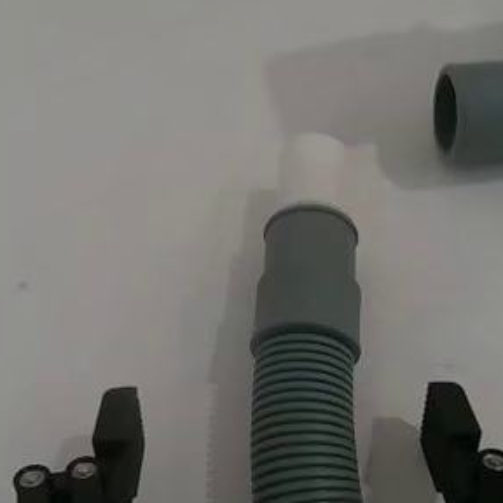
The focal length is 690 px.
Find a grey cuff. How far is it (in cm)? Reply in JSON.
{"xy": [306, 283], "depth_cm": 13.6}
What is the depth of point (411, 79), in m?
0.203
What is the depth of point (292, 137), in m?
0.187
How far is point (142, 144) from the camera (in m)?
0.181
